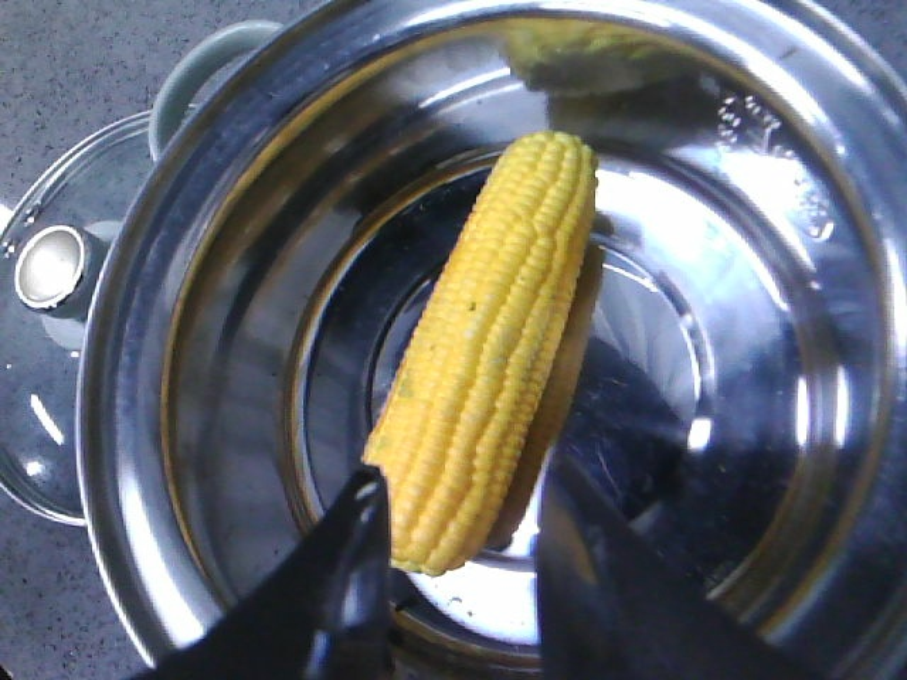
Planning a pinch grasp: is the corn at (448, 435) narrower than the 3 cm finger gap? -> no
From this vantage point, how far off is the corn at (448, 435) in cm? Leave out the unit. -> 19.9
how big is the corn at (448, 435) lengthwise
Use cm. Leave out the unit. -> 14.5
